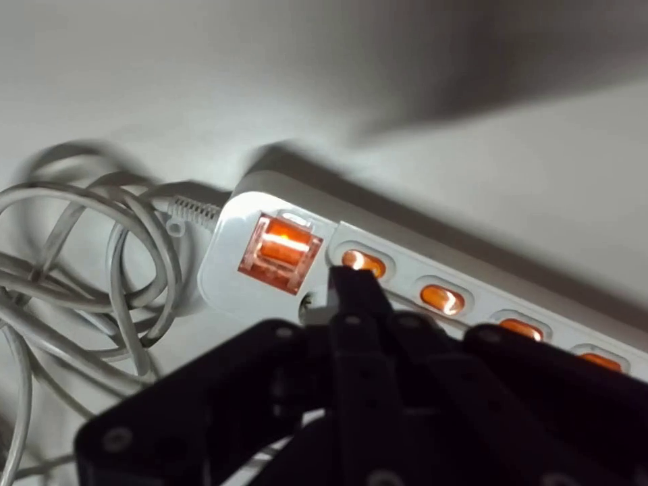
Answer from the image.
> Any idea how wide the big main switch is (mm)?
32
